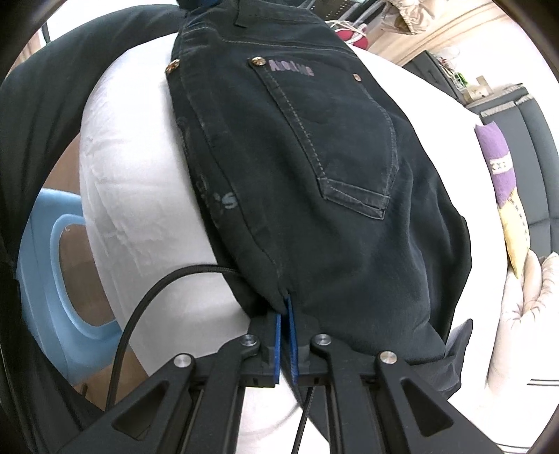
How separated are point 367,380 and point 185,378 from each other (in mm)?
66

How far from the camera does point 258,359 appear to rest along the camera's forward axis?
7.5 centimetres

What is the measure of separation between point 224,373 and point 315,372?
3.2 cm

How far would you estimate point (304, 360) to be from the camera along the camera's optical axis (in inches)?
2.86

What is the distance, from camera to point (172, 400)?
1.79 inches

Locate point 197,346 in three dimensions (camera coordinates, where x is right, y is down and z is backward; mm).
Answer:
(-51, 65, -115)

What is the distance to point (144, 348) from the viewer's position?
108mm

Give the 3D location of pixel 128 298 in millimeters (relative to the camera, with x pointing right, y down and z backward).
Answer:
(-97, 37, -110)

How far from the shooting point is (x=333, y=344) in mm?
77

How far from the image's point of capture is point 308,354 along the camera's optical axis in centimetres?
7.6

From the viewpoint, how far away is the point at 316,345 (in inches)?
3.01

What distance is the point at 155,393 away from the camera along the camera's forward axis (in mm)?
50

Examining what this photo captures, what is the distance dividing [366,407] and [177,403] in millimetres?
56

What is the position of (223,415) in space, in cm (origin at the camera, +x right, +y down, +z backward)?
(-1.5, 4.8, -4.3)

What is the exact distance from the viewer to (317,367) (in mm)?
70
